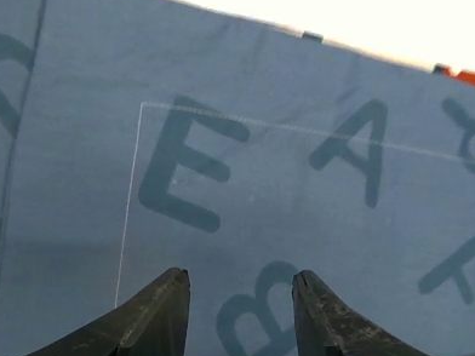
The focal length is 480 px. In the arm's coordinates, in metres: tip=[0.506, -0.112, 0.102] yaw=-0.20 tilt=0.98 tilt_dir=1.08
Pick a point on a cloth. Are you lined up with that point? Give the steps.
Cloth: pixel (354, 205)
Where the gripper would land if it went straight down: (178, 262)
Gap right in the picture ≈ 0.099 m
Gap up in the picture ≈ 0.029 m
Picture right, in the arm's axes = (cos(yaw), sin(yaw)) = (cos(-0.20), sin(-0.20)) = (0.980, -0.199)
Picture up, in the arm's axes = (-sin(yaw), cos(yaw)) = (0.199, 0.980)
Move = gap right × picture right + gap up × picture up = 0.099 × (0.980, -0.199) + 0.029 × (0.199, 0.980) = (0.103, 0.009) m
New position = tip + move = (0.506, -0.112) + (0.103, 0.009) = (0.609, -0.103) m
Distance to move = √(0.103² + 0.009²) = 0.103 m
Lined up (within 0.02 m)? 0.103 ≥ 0.02, so no
